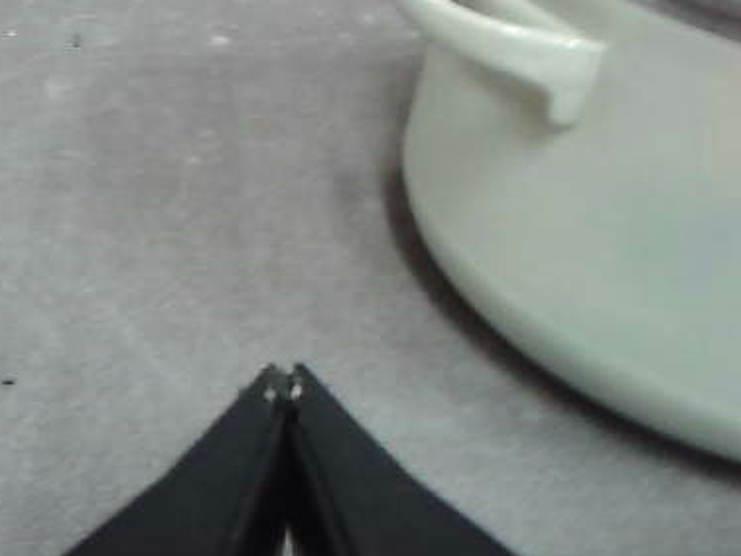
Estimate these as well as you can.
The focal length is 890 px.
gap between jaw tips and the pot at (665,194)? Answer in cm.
14.3 centimeters.

